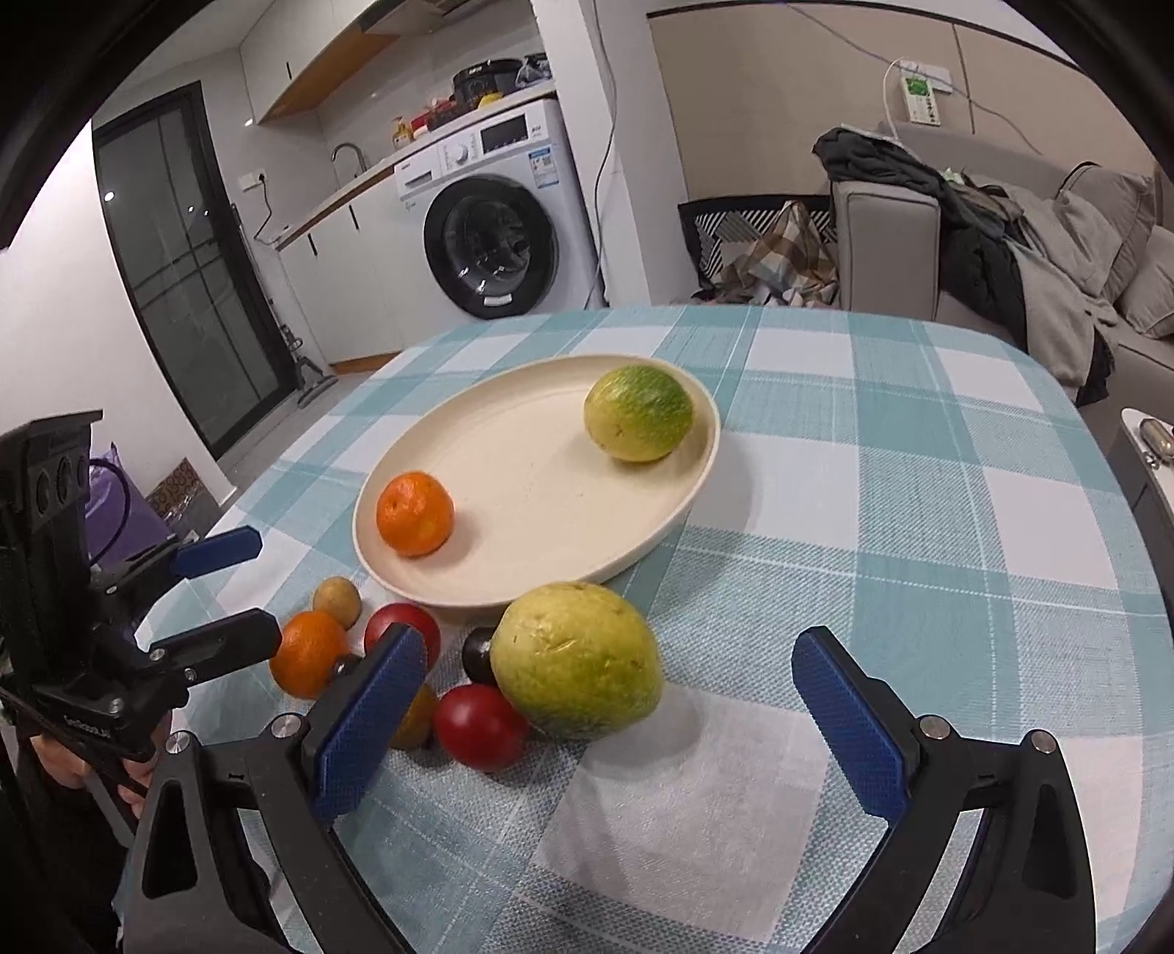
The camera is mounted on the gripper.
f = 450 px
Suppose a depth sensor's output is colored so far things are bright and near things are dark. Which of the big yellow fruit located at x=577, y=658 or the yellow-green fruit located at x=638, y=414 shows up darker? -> The big yellow fruit.
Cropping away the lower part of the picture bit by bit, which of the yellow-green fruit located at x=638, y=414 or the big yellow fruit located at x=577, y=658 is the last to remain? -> The yellow-green fruit.
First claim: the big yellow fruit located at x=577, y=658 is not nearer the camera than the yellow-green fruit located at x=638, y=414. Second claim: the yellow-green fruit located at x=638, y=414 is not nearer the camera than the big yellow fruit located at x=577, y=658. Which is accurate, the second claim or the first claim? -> The second claim.
